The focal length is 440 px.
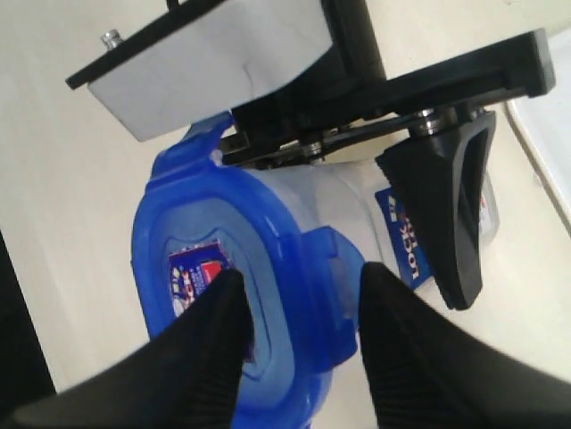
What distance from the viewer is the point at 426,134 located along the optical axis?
13.0 centimetres

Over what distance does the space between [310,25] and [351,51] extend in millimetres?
38

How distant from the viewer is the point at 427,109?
124mm

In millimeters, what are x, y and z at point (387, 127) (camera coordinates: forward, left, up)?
(138, -32, 21)

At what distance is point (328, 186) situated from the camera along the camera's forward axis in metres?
0.145

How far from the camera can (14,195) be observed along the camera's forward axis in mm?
358

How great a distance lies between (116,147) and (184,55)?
23.9 cm

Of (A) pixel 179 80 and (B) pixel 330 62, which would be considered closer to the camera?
(A) pixel 179 80

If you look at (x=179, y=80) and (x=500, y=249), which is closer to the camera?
(x=179, y=80)

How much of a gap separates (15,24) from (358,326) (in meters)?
0.372

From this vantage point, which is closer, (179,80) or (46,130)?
(179,80)

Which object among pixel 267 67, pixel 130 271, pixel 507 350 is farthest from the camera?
pixel 130 271

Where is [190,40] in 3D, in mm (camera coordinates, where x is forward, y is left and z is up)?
(103, 22, 36)

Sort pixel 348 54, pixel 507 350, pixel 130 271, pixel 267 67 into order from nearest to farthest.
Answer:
pixel 267 67 → pixel 348 54 → pixel 507 350 → pixel 130 271

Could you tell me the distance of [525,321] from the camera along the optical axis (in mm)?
252

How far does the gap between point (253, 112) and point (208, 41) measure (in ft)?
0.157

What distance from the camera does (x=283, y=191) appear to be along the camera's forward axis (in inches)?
4.89

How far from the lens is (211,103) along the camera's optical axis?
0.369 ft

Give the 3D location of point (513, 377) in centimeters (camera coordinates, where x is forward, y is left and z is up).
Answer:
(6.4, -3.3, -2.6)

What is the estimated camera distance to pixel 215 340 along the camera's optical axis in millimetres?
83

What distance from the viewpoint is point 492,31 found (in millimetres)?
254

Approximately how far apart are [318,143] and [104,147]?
0.751ft
